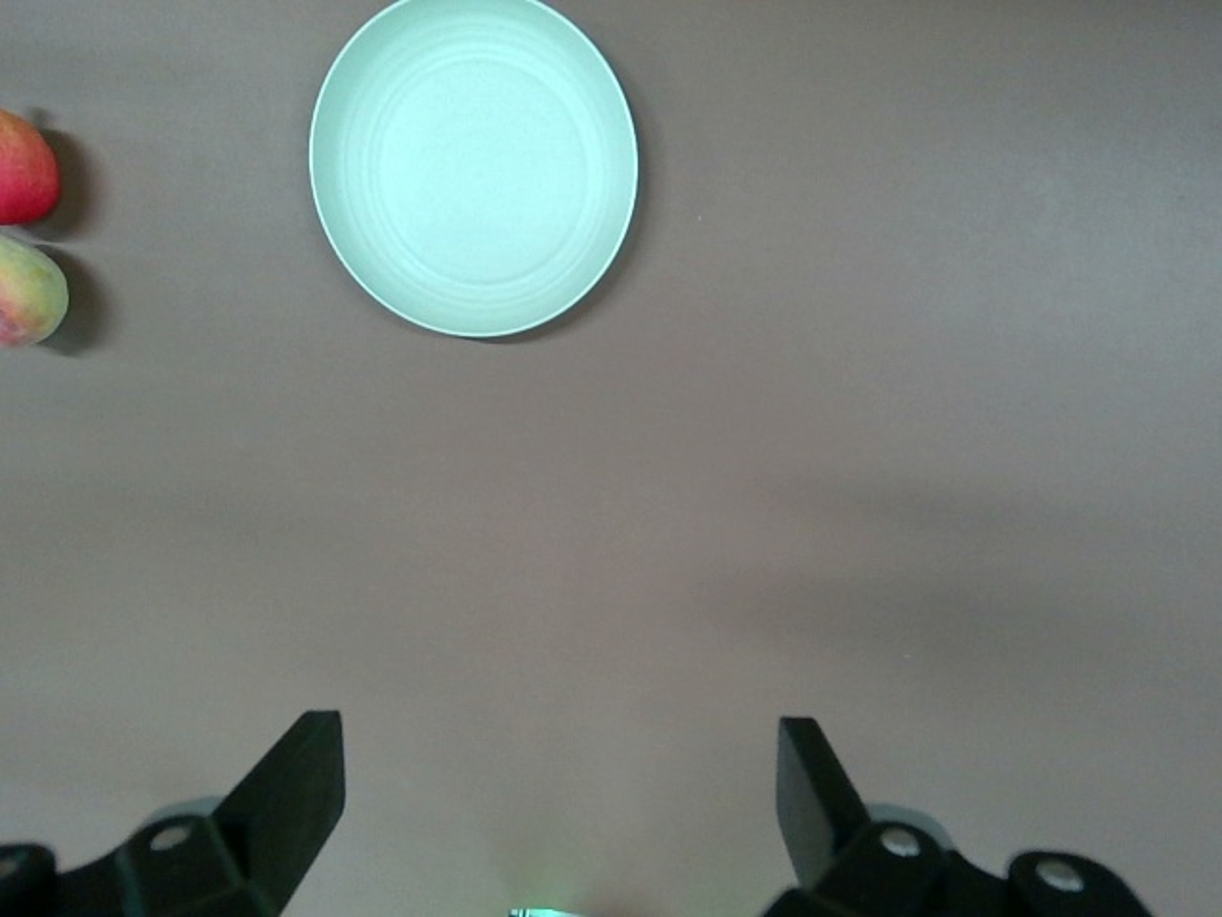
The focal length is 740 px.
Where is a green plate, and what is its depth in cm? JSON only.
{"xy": [472, 138], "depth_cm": 51.7}
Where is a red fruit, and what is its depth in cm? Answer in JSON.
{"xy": [35, 195], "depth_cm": 50.8}
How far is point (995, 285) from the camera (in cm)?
52.3
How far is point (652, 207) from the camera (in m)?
0.53
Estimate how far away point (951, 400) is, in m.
0.54
